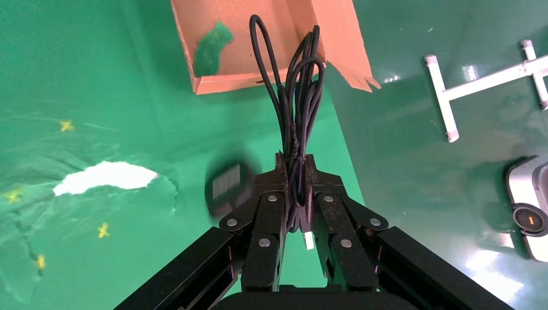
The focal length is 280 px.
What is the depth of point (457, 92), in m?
1.239
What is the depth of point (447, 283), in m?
0.074
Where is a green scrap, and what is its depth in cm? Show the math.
Location: (210, 46)
Endpoints: (197, 44), (220, 54)
Size in pixels = √((220 - 197)² + (54 - 44)²) = 25 px
True size ≈ 3.2 cm
Distance = focal length × true size / size in pixels = 280 × 3.2 / 25 = 35.8 cm
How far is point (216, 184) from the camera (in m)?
0.357
